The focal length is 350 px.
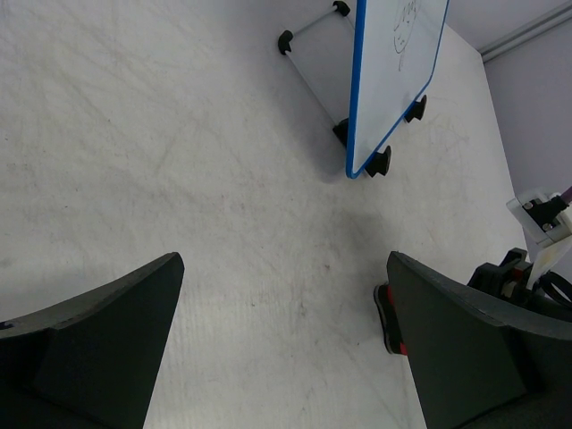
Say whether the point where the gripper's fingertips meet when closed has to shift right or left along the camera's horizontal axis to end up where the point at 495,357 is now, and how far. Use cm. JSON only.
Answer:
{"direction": "right", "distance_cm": 4.6}

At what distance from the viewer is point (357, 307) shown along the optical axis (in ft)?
1.10

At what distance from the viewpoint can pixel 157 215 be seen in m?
0.23

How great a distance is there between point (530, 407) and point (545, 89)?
2.960 feet

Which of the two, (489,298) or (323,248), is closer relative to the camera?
(489,298)

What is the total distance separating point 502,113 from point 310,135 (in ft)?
2.22

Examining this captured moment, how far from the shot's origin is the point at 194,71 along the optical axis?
0.894ft

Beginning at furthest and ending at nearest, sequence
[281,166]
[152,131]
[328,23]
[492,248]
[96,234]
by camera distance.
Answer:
[492,248]
[328,23]
[281,166]
[152,131]
[96,234]

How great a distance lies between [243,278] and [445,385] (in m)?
0.18

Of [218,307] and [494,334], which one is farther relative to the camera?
[218,307]

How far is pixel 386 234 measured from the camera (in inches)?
15.50

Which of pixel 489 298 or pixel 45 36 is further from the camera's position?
pixel 45 36

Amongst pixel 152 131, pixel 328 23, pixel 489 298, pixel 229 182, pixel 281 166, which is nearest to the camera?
pixel 489 298

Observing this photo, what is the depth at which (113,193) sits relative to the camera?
214 millimetres

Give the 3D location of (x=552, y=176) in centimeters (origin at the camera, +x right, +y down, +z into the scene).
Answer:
(55.3, -9.1, 72.5)

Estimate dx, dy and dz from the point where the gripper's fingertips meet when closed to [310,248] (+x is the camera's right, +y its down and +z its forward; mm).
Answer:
(21, 8, 163)

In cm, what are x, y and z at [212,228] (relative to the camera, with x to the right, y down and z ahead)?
(-5.5, 0.6, 25.3)

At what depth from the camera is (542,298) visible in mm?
255

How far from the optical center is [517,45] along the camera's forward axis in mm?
786

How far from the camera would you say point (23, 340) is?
62mm

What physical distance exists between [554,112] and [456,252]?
0.48 m

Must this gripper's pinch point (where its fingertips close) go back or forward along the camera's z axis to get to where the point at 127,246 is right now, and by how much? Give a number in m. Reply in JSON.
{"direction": "forward", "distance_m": 0.063}

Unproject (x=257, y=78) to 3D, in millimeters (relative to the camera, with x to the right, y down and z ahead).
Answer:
(-28, -128, 315)

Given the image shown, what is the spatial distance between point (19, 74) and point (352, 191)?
0.28m

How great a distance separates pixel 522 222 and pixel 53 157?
311mm

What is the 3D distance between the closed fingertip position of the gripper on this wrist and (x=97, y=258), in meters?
0.12

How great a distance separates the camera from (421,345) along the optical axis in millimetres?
115
